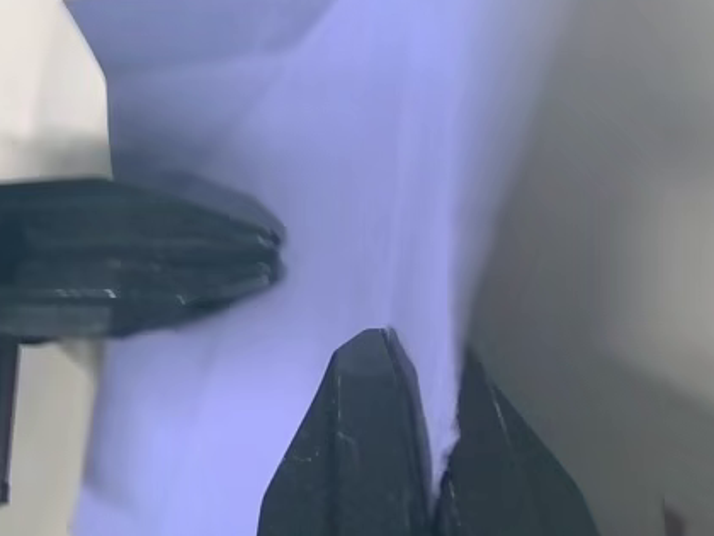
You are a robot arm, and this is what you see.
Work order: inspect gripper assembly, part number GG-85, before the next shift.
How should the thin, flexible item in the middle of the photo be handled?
It should be gripped gently and moved slowly so that it does not tear or crease.
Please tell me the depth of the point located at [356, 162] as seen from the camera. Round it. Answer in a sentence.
From the lens, the point located at [356, 162] is about 5 inches away.
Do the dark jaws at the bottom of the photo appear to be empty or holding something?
They appear to be holding the edge of the thin lavender material.
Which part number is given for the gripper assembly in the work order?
The part number given is GG-85.
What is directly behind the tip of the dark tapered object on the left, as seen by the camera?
The lavender sheet-like material
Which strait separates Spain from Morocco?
The Strait of Gibraltar separates Spain from Morocco.
